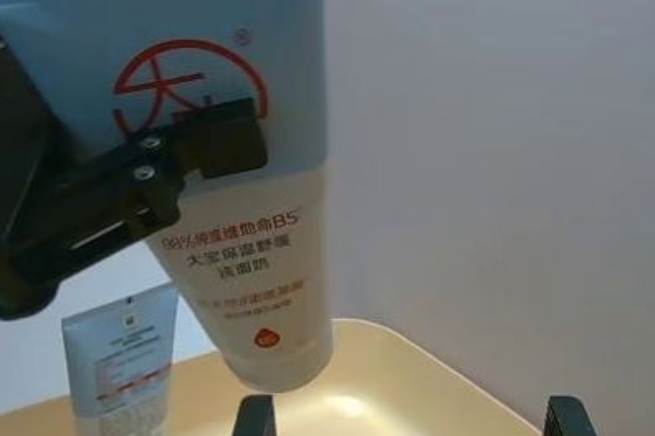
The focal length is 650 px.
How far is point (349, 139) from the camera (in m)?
0.558
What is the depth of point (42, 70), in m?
0.148
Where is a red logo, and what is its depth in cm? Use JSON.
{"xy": [220, 73], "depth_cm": 15.6}
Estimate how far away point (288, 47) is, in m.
0.157
